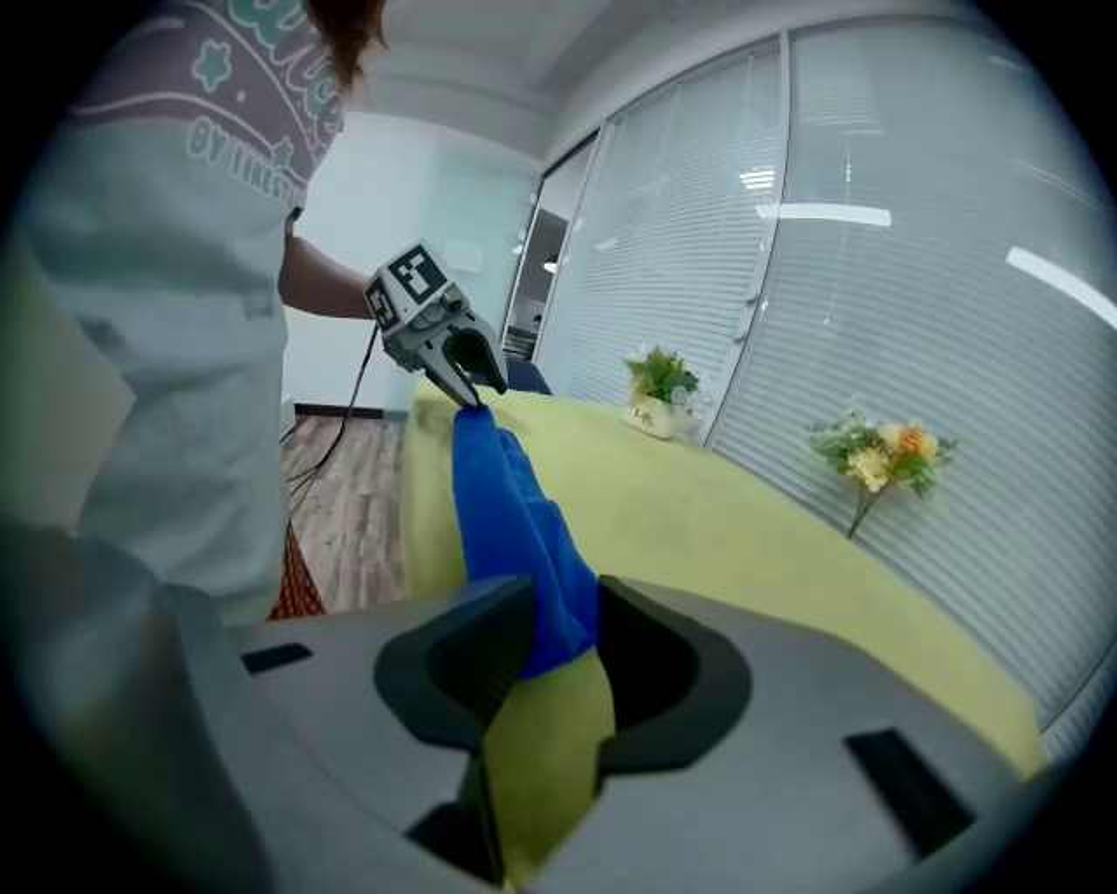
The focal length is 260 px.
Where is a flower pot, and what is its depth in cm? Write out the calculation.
Pixel: (653, 418)
Opposite edges: (630, 407), (674, 426)
Size in pixels = sqrt((674 - 630)^2 + (426 - 407)^2) = 48 px
Real size: about 10.1 cm
Depth = focal length * real size / size in pixels = 260 * 10.1 / 48 = 54.7 cm
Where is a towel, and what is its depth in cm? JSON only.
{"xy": [513, 531], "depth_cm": 13.6}
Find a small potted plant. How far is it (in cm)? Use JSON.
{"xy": [665, 386], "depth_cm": 50.7}
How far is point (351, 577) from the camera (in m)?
0.767
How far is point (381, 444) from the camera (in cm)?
165.9
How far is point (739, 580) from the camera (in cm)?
18.4
